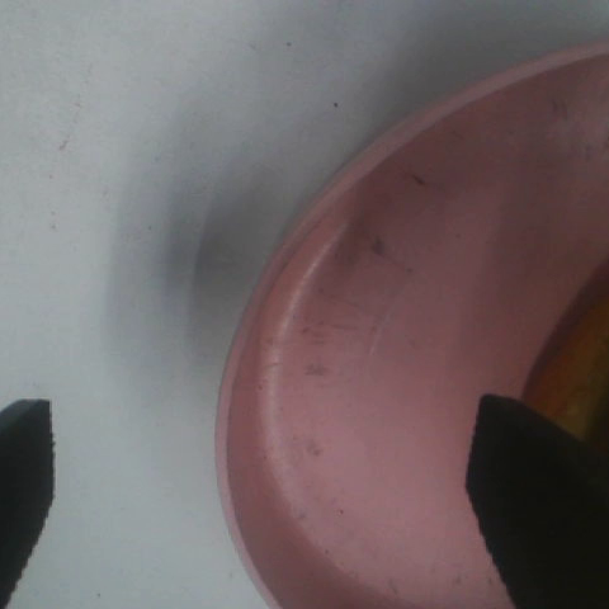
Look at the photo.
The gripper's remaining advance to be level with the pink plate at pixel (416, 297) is 4.5 cm.
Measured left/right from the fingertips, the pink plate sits 4.0 cm right.
